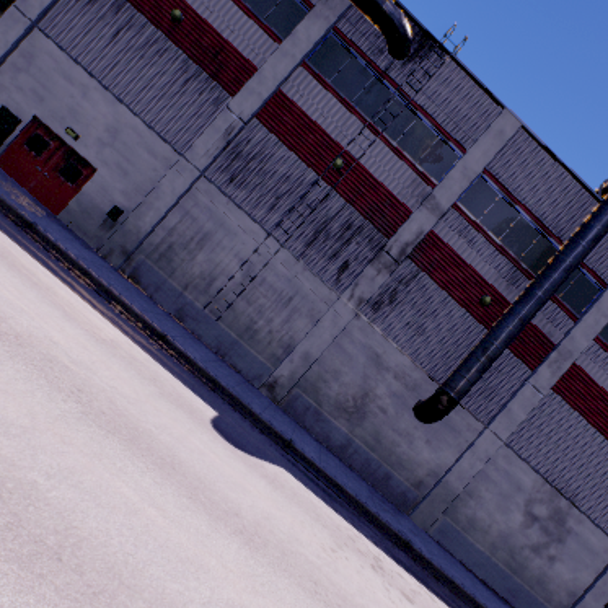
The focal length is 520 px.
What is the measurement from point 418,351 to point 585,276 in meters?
7.71

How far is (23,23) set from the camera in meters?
22.3

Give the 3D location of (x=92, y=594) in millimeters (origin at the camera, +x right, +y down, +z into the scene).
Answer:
(-1905, 2641, 4636)

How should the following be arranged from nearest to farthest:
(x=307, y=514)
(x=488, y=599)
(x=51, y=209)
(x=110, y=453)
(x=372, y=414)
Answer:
(x=110, y=453) → (x=307, y=514) → (x=488, y=599) → (x=372, y=414) → (x=51, y=209)

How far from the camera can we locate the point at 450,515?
20032 mm

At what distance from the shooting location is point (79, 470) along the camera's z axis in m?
6.46

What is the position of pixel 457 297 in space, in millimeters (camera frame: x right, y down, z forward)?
(6308, -207, 20896)

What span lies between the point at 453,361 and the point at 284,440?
842 cm

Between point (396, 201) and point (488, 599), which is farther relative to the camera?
point (396, 201)

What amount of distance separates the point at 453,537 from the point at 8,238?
60.3 ft

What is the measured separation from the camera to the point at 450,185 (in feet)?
69.3

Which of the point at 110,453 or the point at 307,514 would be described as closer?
the point at 110,453

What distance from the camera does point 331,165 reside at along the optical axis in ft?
69.8

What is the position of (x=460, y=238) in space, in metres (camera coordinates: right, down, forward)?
(6.42, -2.55, 21.11)

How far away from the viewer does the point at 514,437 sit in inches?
797

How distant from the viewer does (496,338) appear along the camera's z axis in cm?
1883

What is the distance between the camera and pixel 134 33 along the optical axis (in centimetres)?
2233

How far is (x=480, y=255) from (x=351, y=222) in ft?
17.6

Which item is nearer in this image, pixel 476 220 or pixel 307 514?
pixel 307 514

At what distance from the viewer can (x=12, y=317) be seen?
31.4 feet

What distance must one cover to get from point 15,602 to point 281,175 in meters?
19.1

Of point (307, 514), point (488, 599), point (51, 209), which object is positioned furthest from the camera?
point (51, 209)

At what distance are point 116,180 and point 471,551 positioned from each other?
20.5 metres
